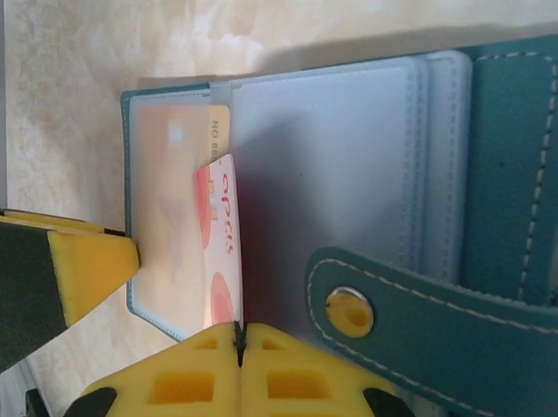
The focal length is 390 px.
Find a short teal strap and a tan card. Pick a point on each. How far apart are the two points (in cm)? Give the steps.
Short teal strap: pixel (476, 352), depth ≈ 5.9 cm
Tan card: pixel (181, 139), depth ≈ 14.0 cm
Offset in the image plane ≈ 7.2 cm
Depth offset = 14.0 − 5.9 = 8.1 cm
Distance = √(offset in the image plane² + depth offset²) = √(7.2² + 8.1²) = 10.8 cm
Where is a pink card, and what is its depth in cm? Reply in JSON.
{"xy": [216, 178], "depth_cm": 11.1}
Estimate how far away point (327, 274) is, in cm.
7.5
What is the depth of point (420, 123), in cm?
7.5
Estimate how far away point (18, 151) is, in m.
0.381
